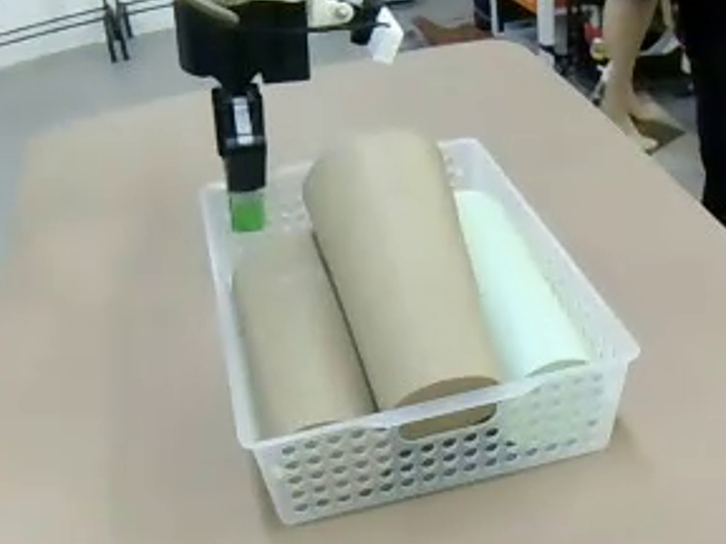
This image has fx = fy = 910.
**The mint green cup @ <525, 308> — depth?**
50.5 cm.

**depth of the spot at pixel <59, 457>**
54.6 cm.

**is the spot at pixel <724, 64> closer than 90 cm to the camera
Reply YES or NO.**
NO.

